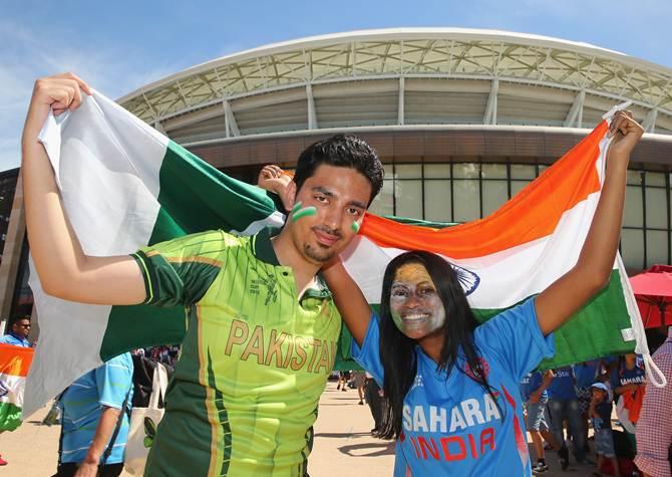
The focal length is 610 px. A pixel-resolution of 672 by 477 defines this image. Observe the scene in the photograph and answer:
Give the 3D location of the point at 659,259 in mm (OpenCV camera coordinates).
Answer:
(15219, 991, 28562)

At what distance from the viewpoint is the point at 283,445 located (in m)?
2.08

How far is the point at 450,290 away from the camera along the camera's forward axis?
272cm

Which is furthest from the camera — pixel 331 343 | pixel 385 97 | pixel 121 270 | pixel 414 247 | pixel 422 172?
pixel 385 97

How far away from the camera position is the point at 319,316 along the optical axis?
2.32 metres

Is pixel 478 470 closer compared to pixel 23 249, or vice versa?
pixel 478 470

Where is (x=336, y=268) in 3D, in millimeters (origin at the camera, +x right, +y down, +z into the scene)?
(2, 134, 2707)

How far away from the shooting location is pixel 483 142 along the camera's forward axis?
26.9 meters

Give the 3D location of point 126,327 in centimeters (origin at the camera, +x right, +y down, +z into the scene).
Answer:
(-99, 42, 287)

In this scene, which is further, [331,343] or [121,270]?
[331,343]

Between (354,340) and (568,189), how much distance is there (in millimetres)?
1569

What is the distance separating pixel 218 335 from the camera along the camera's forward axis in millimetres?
2072

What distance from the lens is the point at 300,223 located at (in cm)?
225

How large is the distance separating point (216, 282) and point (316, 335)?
0.43 meters

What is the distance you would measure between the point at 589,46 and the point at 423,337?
3922cm

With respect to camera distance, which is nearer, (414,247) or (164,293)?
(164,293)

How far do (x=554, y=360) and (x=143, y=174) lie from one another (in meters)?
2.31

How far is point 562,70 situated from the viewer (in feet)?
126

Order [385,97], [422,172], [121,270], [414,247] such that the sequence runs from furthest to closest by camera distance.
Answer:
[385,97], [422,172], [414,247], [121,270]

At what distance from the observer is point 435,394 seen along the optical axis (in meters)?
2.54

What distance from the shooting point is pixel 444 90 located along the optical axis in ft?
118

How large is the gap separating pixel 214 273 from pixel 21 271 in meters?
39.4

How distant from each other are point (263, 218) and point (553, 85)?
3686 cm
